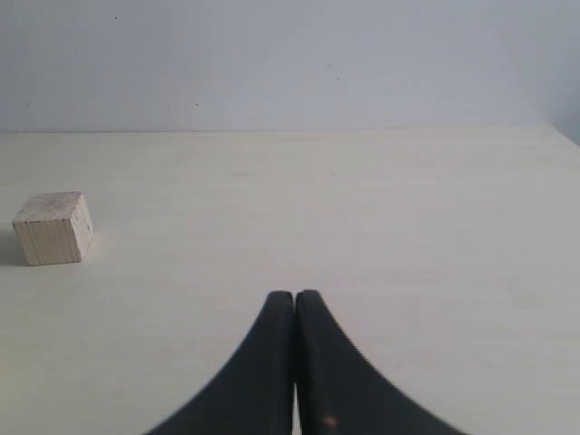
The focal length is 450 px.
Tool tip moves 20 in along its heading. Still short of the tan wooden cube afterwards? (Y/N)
N.
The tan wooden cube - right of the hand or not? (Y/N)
N.
